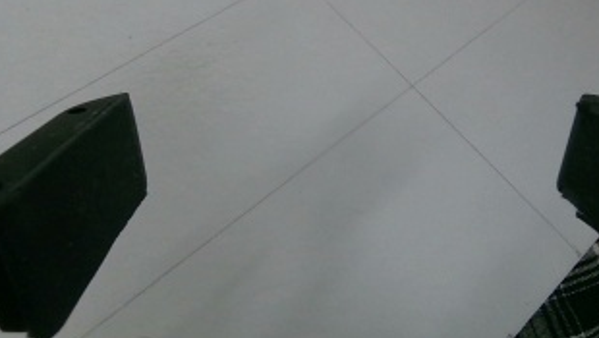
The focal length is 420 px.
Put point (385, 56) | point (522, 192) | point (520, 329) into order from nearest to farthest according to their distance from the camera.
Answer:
point (520, 329) → point (522, 192) → point (385, 56)

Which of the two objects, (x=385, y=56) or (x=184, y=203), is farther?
(x=385, y=56)

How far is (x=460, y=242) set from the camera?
7.05 inches

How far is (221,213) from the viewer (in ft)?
0.585

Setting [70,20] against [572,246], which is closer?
[572,246]

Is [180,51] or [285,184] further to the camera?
[180,51]

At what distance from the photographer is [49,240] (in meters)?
0.068

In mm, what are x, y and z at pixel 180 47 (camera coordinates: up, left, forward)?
(60, 58, 206)

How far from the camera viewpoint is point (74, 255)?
7.4 cm

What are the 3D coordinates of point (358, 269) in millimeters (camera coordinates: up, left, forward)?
(-41, -24, 173)

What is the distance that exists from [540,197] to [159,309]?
0.170 metres

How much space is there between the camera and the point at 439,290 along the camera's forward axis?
17.2cm

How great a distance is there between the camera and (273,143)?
191mm

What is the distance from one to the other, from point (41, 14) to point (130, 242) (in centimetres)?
12.6

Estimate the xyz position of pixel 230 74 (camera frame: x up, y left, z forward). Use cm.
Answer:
(4.6, 3.3, 20.2)

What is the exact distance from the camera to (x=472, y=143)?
19.6 cm

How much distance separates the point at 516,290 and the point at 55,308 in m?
0.169

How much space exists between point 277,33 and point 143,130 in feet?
0.264

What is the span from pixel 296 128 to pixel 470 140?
0.083 metres

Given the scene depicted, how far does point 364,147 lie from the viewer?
7.55 inches

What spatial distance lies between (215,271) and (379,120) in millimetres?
99

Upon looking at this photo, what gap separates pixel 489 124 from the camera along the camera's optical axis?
0.655 feet

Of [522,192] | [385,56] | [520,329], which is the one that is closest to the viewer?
[520,329]
